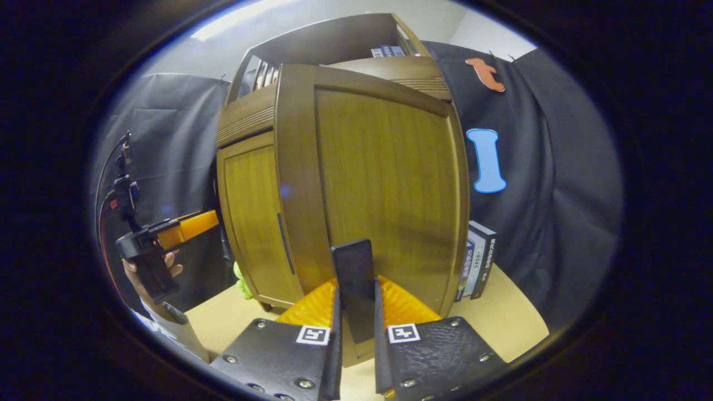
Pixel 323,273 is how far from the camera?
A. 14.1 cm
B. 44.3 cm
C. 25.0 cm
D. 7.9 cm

A

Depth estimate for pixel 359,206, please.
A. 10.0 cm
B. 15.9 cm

B

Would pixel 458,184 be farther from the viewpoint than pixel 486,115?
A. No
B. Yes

A

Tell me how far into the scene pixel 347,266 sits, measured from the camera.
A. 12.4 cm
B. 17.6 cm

A

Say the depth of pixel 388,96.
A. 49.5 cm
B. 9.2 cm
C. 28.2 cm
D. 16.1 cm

D

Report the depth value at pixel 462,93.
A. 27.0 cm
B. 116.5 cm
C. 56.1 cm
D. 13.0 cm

C

